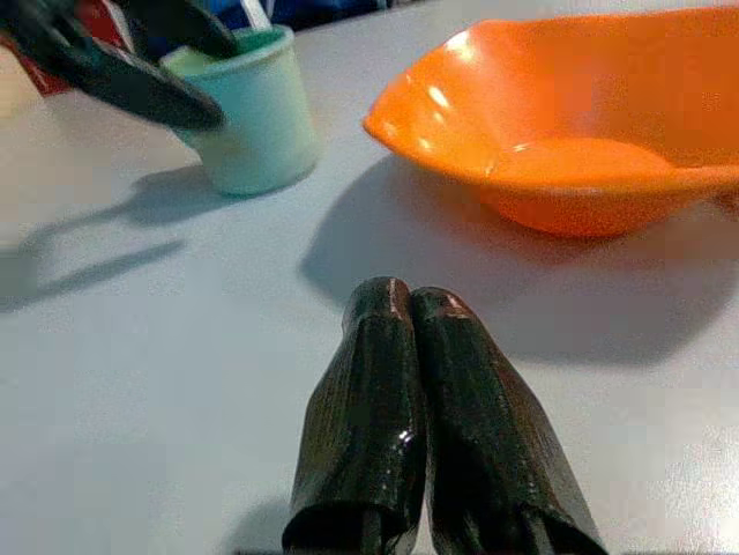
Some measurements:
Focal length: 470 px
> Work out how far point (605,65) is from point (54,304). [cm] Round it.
33 centimetres
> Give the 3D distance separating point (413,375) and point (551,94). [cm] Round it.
25 centimetres
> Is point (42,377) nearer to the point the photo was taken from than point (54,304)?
Yes
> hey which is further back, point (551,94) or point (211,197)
Point (211,197)
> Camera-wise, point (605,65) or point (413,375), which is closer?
Point (413,375)
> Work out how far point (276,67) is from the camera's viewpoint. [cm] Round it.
26 centimetres
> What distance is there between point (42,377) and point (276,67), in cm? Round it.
19 centimetres
